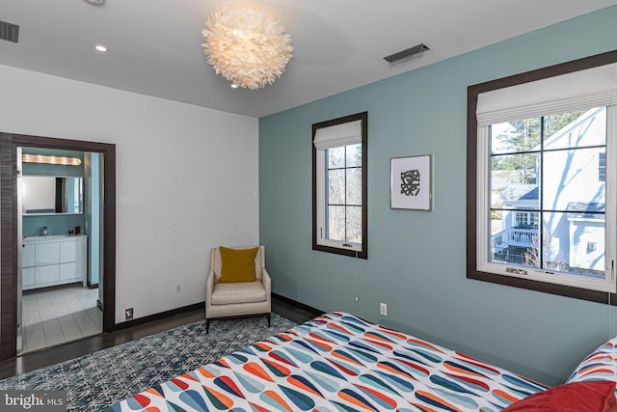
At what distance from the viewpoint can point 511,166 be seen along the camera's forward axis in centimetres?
252

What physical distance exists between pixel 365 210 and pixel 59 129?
3252 millimetres

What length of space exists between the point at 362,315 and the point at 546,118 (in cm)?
247

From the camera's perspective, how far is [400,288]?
10.3 feet

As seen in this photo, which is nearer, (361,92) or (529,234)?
(529,234)

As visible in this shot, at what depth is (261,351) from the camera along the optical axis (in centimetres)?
181

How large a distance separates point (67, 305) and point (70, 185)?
2.11 m

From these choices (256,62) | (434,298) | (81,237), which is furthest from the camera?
(81,237)

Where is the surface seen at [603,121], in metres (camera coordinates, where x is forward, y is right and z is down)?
(2.11, 1.95, -0.56)

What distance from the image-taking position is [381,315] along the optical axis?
10.9 feet

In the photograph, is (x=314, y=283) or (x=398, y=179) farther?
(x=314, y=283)

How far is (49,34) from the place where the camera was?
235 cm

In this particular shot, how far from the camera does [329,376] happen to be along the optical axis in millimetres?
1572

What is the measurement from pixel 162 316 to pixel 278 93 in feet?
10.0

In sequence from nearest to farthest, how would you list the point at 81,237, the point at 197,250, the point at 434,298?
the point at 434,298, the point at 197,250, the point at 81,237

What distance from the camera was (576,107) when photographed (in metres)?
2.13

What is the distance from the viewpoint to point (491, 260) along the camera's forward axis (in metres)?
2.63

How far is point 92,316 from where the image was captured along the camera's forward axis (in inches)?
156

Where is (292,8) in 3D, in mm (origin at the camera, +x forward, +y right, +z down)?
(2023, -101, -1259)

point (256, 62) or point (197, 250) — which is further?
point (197, 250)

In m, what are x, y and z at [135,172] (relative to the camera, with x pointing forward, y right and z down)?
(3.71, -2.02, -0.39)

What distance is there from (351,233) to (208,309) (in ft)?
5.92

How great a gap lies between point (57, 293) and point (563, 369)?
6.19 meters
